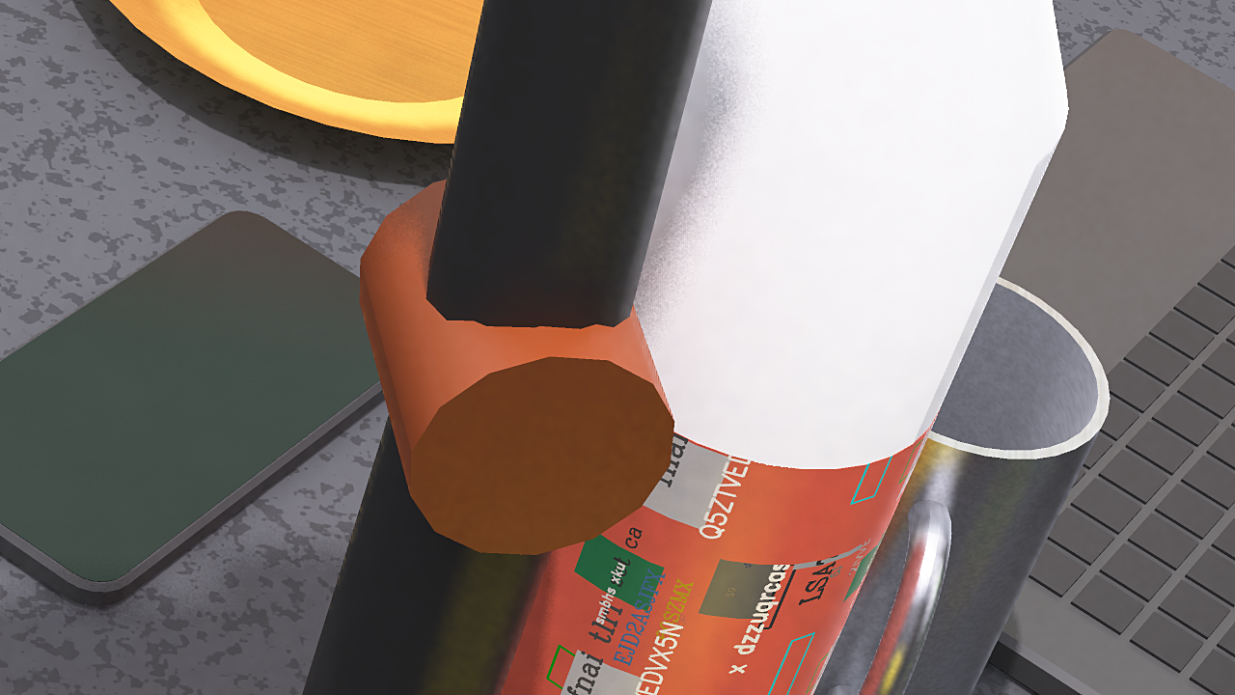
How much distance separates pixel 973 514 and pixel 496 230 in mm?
222

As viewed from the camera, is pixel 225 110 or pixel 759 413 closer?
pixel 759 413

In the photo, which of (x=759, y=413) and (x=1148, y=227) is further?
(x=1148, y=227)

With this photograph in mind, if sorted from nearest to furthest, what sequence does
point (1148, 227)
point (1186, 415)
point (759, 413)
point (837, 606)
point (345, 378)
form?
point (759, 413) → point (837, 606) → point (345, 378) → point (1186, 415) → point (1148, 227)

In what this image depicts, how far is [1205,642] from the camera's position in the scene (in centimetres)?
91.7

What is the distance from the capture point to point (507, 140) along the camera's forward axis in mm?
599

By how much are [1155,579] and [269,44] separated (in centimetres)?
31.7

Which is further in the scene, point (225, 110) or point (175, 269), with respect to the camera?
point (225, 110)

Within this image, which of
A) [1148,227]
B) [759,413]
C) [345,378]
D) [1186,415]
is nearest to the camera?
[759,413]

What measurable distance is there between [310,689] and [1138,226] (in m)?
0.45

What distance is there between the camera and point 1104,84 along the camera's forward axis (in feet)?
3.71

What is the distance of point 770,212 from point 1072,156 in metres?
0.45

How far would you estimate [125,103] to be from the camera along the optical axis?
3.246 feet

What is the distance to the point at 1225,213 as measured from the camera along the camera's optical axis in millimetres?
1088

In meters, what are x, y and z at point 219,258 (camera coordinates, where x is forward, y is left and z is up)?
(0.932, 0.112, 0.025)

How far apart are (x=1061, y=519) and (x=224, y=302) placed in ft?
0.80

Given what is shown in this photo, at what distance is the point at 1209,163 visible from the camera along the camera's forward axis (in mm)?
1109

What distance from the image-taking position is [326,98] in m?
1.00

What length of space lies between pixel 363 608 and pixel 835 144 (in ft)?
0.45

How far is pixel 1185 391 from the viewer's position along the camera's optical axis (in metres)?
1.00

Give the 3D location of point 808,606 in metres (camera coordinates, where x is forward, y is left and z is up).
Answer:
(0.728, -0.042, -0.057)

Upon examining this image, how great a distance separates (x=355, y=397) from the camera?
90.3 cm

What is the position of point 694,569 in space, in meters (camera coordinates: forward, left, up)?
(0.711, -0.016, -0.048)
